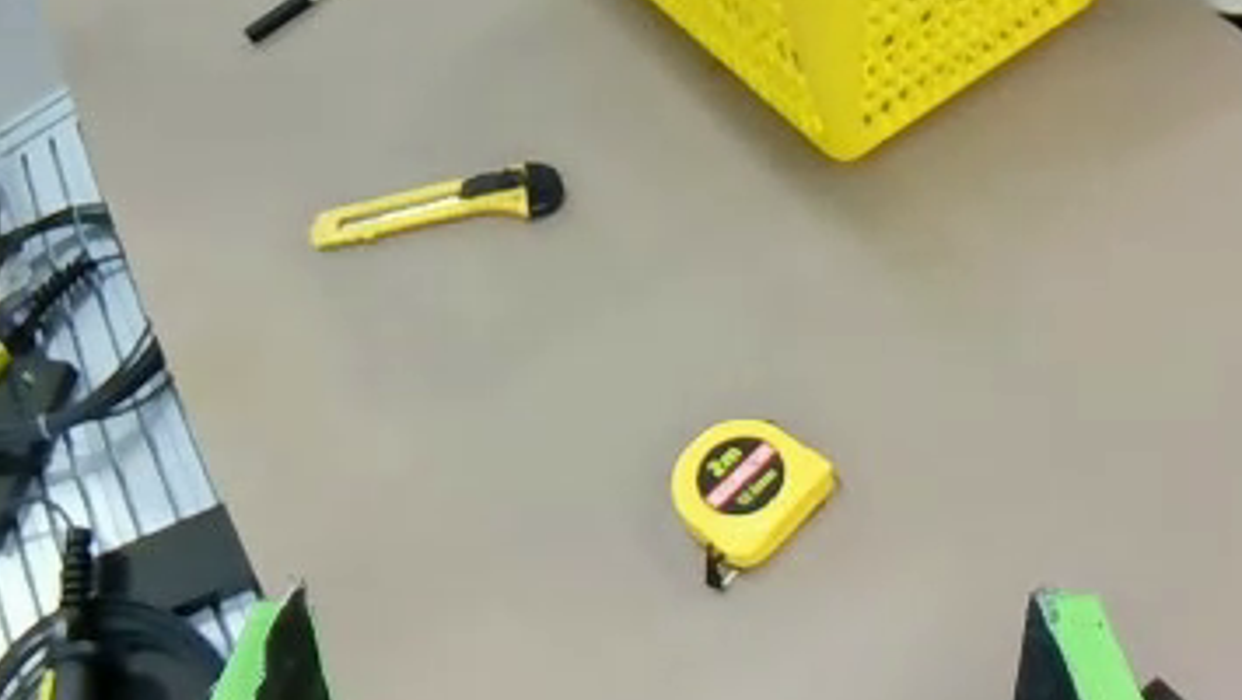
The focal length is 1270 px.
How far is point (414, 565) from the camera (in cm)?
56.4
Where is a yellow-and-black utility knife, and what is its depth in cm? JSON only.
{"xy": [523, 194], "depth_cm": 67.6}
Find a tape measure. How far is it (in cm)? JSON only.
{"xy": [746, 477], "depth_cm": 53.5}
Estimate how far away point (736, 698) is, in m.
0.498
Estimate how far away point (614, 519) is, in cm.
56.0
